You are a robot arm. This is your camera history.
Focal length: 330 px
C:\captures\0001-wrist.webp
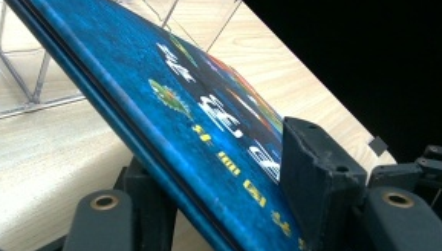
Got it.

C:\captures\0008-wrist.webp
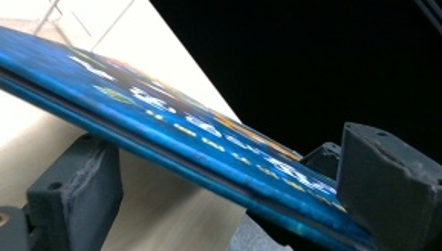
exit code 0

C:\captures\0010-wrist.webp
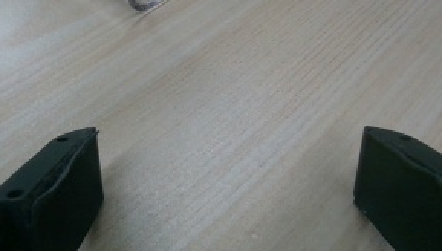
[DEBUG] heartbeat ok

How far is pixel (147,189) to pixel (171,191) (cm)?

0.8

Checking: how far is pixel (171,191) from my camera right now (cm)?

10.5

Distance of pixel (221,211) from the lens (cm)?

10.3

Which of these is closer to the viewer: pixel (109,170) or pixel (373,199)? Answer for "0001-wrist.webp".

pixel (373,199)

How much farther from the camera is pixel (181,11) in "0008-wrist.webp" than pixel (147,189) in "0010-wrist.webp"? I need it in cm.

99.3

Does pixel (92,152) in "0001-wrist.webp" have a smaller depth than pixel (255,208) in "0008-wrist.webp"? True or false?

False.

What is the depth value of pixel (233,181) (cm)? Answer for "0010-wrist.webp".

10.8

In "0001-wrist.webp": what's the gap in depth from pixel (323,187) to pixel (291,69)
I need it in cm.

39.3

